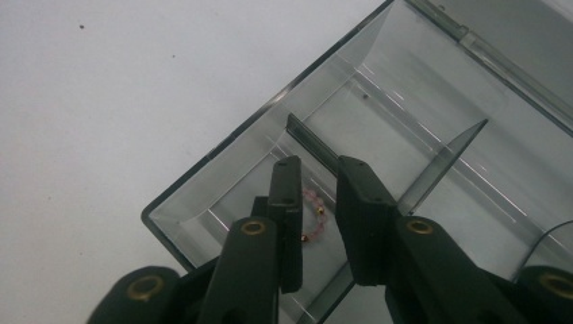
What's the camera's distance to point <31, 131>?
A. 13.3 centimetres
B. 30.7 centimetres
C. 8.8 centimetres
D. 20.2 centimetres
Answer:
A
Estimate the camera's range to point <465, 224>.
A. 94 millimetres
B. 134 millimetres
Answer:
B
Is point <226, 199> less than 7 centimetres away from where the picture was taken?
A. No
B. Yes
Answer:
A
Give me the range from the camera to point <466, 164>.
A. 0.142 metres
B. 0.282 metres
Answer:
A
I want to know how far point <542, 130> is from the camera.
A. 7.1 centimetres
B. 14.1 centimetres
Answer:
B
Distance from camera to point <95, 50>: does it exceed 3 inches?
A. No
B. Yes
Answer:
B
